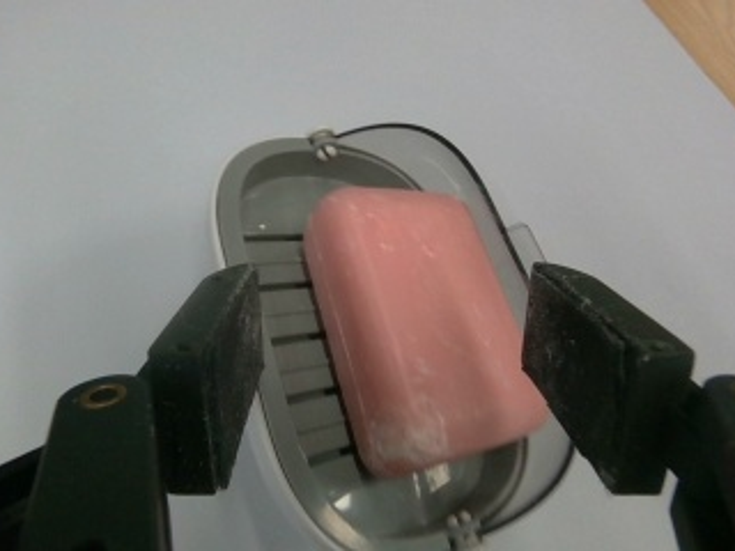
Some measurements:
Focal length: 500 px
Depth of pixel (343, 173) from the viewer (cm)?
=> 17.1 centimetres.
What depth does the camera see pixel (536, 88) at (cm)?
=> 24.4 centimetres.
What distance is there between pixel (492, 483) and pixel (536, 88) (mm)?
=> 190 millimetres.
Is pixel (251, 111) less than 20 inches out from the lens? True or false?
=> True.
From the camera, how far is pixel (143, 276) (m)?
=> 0.192 metres.
